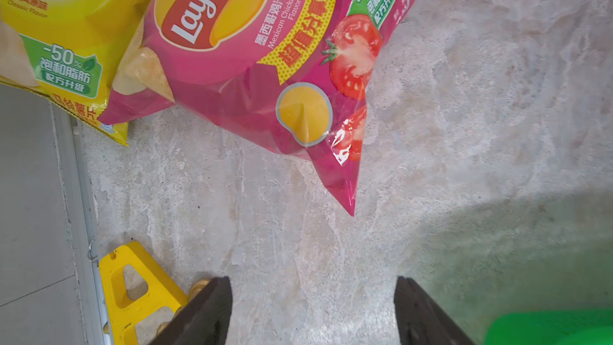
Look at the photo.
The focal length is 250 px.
Q1. How far should the hand move laterally to line up with the yellow bag at (45, 0)? Roughly is fine.
A1. left by 220 millimeters

Q2. Say whether the magenta bag at (245, 39) is less than 70 millimeters from the pincer tips.
A2. nope

Q3. Give the along-axis distance from the fingertip plane to the yellow bag at (45, 0). Roughly is fine.
A3. around 168 millimeters

